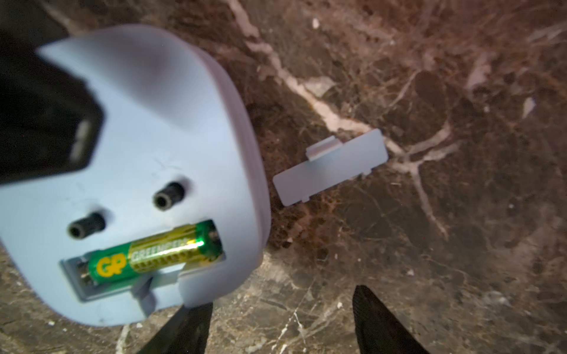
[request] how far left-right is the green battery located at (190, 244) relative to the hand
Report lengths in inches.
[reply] Roughly 1.2 in to the left for the green battery located at (190, 244).
